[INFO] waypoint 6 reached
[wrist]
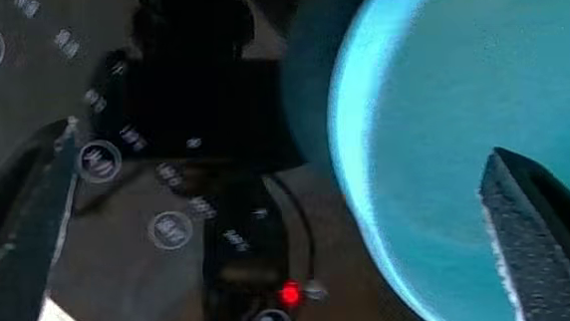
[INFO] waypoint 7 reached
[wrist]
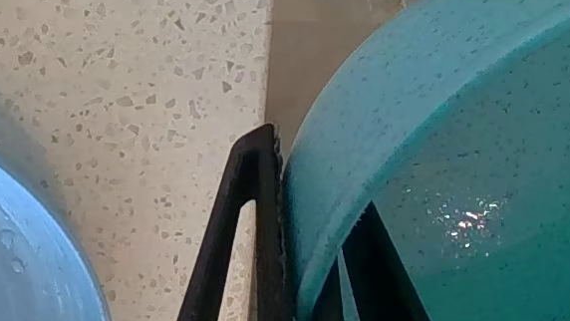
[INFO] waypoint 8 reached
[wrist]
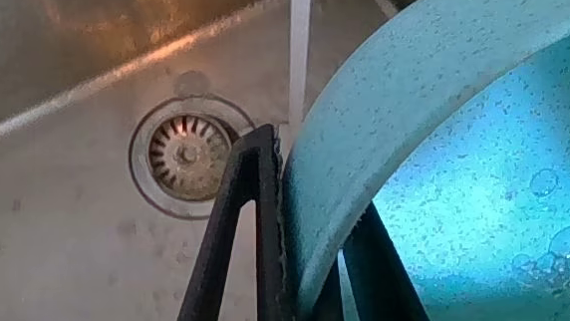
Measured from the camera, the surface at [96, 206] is fifty-three centimetres away.
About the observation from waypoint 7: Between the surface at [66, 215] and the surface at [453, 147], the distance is fifteen centimetres.
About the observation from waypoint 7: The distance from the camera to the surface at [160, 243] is twenty-six centimetres.
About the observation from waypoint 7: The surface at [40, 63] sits twenty-two centimetres from the camera.
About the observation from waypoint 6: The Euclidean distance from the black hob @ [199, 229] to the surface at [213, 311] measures three centimetres.
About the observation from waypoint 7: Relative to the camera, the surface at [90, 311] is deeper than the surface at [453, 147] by eight centimetres.
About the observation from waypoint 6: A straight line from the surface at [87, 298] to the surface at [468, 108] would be fourteen centimetres long.
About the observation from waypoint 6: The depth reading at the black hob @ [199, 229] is twenty-one centimetres.
